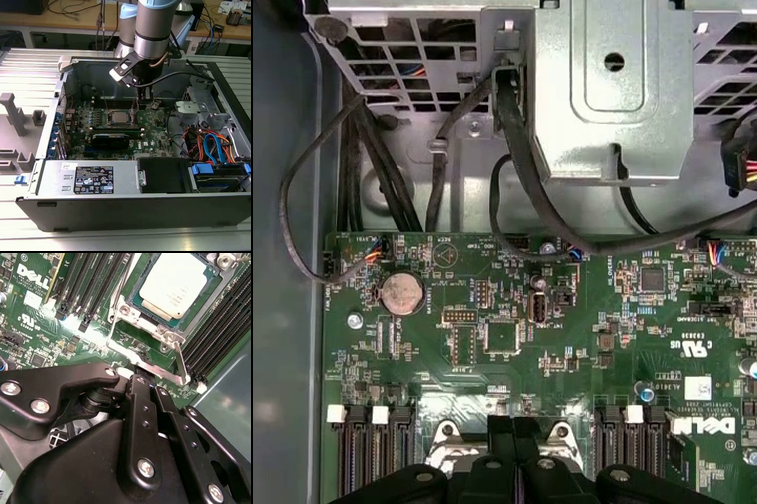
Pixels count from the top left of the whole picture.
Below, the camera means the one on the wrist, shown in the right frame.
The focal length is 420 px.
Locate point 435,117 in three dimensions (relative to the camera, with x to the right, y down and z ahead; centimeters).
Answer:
(-3.7, -7.1, 21.9)

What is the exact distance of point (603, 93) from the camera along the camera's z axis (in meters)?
0.127

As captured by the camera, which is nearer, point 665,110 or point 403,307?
point 665,110

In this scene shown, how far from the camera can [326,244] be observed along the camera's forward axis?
200 mm

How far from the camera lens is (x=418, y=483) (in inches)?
3.70

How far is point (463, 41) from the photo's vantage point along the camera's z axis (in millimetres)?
149

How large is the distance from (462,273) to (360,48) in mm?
106

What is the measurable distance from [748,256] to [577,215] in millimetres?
86

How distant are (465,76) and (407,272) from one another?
0.301 feet

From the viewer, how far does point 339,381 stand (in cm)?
19.8

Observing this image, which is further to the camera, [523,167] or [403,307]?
[403,307]

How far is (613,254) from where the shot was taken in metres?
0.200

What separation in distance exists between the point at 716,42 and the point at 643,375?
0.476 feet

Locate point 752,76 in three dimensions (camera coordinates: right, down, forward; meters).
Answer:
(0.102, -0.072, 0.177)

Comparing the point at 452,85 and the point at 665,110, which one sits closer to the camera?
the point at 665,110

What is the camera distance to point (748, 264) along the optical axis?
212 millimetres

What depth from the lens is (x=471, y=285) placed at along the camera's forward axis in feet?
0.669
